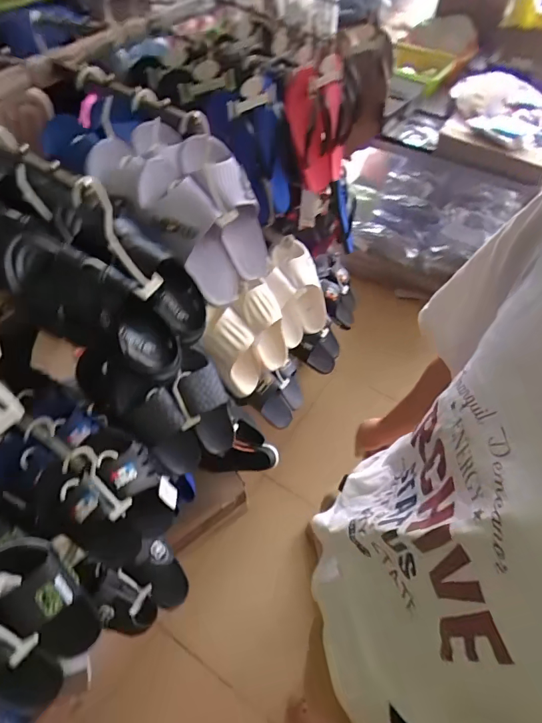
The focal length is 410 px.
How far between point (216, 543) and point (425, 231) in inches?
67.35

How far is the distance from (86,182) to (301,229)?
67.8 cm

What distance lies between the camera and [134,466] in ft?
2.46

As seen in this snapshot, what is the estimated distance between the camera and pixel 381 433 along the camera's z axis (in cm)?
74.3

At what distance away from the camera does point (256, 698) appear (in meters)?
1.26

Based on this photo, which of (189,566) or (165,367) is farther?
(189,566)

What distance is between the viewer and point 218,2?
84.0cm

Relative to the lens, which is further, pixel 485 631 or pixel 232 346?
pixel 232 346

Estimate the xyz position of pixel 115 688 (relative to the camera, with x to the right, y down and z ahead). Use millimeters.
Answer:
(-438, 922, 1166)

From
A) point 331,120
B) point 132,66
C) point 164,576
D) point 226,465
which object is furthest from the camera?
point 226,465

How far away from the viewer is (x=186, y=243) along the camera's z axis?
0.64m

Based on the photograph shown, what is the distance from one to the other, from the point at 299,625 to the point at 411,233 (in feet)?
5.73

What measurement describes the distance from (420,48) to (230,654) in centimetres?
251.8

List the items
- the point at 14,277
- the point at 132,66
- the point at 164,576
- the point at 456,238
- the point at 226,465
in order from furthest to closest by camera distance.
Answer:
the point at 456,238
the point at 226,465
the point at 164,576
the point at 132,66
the point at 14,277

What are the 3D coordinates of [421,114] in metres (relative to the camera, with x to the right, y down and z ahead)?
(0.613, -1.006, 1.682)

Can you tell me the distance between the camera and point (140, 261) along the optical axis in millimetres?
575

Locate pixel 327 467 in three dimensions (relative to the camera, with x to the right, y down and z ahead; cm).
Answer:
(23.2, 43.7, 170.2)

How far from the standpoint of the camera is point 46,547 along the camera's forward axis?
66.3cm

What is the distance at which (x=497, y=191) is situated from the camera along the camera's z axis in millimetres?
1968

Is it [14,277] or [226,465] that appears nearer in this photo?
[14,277]

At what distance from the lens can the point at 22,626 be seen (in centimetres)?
61.3

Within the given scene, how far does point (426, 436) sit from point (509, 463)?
12.1cm

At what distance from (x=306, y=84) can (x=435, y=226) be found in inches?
57.91
